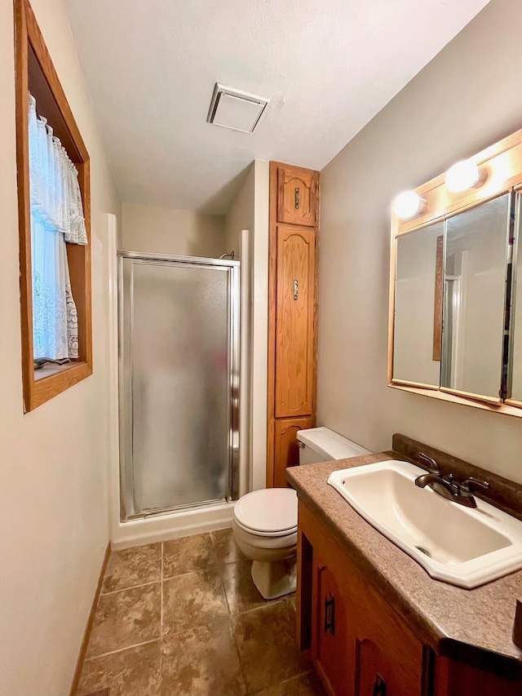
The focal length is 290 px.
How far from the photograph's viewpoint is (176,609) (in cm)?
141

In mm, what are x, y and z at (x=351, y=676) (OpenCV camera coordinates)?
(266, 960, 843)

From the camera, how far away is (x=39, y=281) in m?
0.92

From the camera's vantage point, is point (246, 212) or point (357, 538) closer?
point (357, 538)

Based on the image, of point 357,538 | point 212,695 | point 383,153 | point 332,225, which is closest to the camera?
point 357,538

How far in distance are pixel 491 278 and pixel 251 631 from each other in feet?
5.78

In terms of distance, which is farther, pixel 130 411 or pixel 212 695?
pixel 130 411

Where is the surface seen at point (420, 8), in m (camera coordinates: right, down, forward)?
(0.56, -1.20, 1.02)

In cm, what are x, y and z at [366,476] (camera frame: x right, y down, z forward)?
(42, 51, 114)

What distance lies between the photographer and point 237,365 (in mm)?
2123

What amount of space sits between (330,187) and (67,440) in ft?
6.67

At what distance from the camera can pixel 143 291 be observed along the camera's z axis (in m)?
1.92

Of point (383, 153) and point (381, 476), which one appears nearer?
point (381, 476)

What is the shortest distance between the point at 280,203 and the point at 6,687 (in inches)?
89.9

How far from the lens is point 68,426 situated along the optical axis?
1.07m

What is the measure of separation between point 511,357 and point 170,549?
2.08 meters

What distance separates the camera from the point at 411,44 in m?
1.15

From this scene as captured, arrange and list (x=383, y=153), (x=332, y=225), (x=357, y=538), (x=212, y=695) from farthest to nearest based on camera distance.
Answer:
(x=332, y=225) > (x=383, y=153) > (x=212, y=695) > (x=357, y=538)

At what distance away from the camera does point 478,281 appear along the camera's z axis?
102 centimetres

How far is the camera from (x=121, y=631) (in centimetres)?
131

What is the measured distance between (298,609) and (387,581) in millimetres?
743

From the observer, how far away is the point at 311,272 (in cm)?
206

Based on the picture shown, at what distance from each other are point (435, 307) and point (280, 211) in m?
1.24
